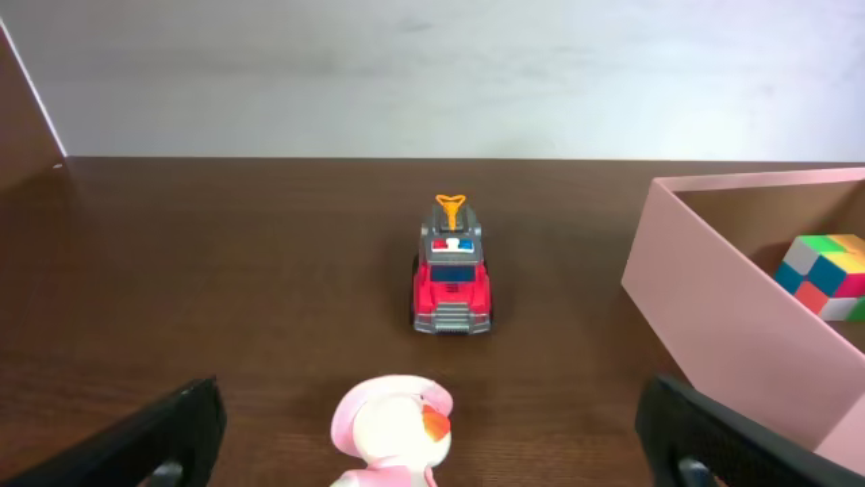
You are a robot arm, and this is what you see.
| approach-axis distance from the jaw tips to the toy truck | 8.2 inches |
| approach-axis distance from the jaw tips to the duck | 3.7 inches |
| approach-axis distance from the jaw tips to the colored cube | 8.8 inches |
